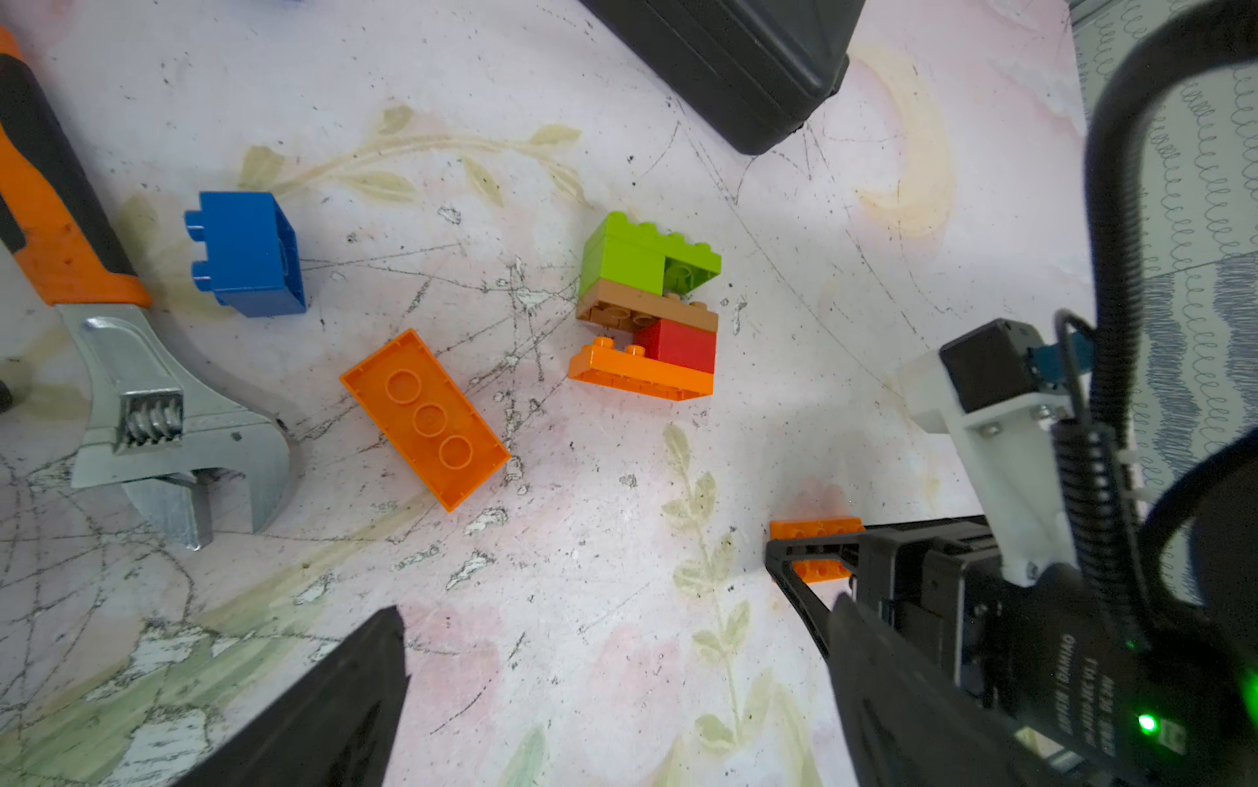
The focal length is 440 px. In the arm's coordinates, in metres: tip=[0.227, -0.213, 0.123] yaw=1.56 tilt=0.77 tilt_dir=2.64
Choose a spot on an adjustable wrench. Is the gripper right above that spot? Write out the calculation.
Adjustable wrench: at (168, 430)
Spot straight below the gripper: (514, 550)
Gap right in the picture ≈ -0.117 m
Gap up in the picture ≈ 0.044 m
Picture right, in the arm's axes = (cos(yaw), sin(yaw)) = (cos(1.56), sin(1.56)) = (0.011, 1.000)
Picture up, in the arm's axes = (-sin(yaw), cos(yaw)) = (-1.000, 0.011)
Move = gap right × picture right + gap up × picture up = -0.117 × (0.011, 1.000) + 0.044 × (-1.000, 0.011) = (-0.045, -0.117) m
Goal = tip + move = (0.227, -0.213) + (-0.045, -0.117) = (0.182, -0.330) m
Length of the move = √((-0.045)² + (-0.117)²) = 0.125 m
Lined up (within 0.02 m)? 0.125 ≥ 0.02, so no
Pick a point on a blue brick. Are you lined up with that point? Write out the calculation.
Blue brick: at (251, 269)
Spot straight below the gripper: (514, 550)
Gap right in the picture ≈ -0.096 m
Gap up in the picture ≈ 0.093 m
Picture right, in the arm's axes = (cos(yaw), sin(yaw)) = (cos(1.56), sin(1.56)) = (0.011, 1.000)
Picture up, in the arm's axes = (-sin(yaw), cos(yaw)) = (-1.000, 0.011)
Move = gap right × picture right + gap up × picture up = -0.096 × (0.011, 1.000) + 0.093 × (-1.000, 0.011) = (-0.094, -0.095) m
Goal = tip + move = (0.227, -0.213) + (-0.094, -0.095) = (0.133, -0.308) m
Length of the move = √((-0.094)² + (-0.095)²) = 0.134 m
Lined up (within 0.02 m)? 0.134 ≥ 0.02, so no
